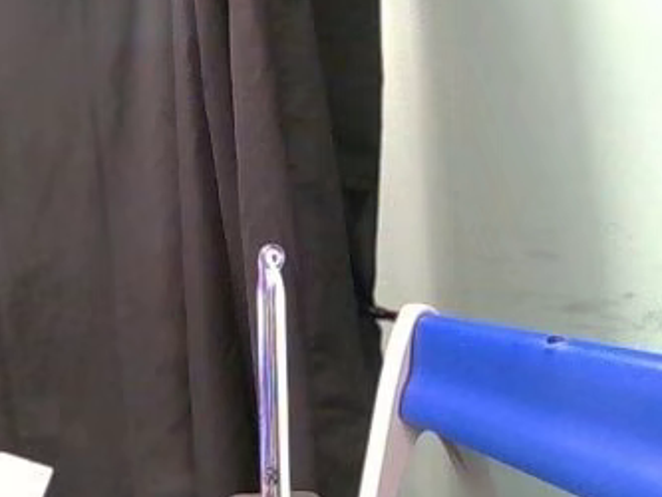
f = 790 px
The point at (82, 267) has a depth from the camera of 1142 millimetres.
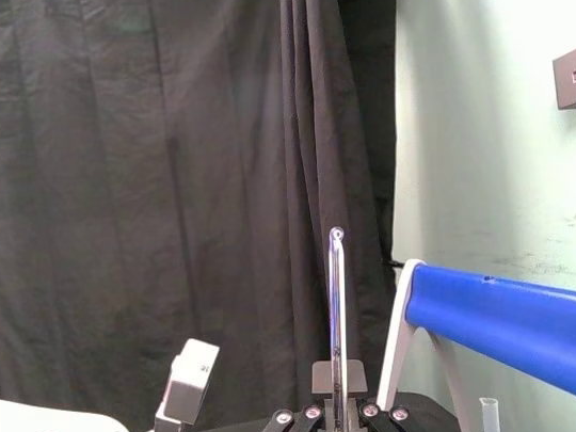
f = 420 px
The point at (223, 99) has a depth from the camera of 1197 millimetres.
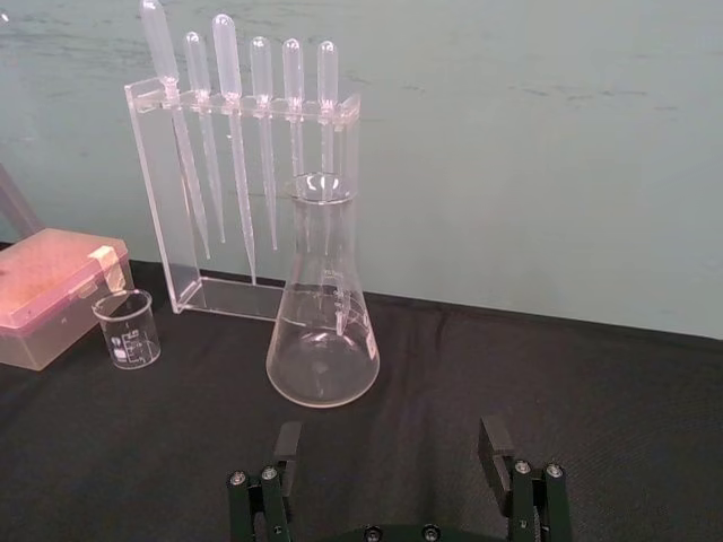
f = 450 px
The point at (136, 407) has a depth from the camera of 309 millimetres.
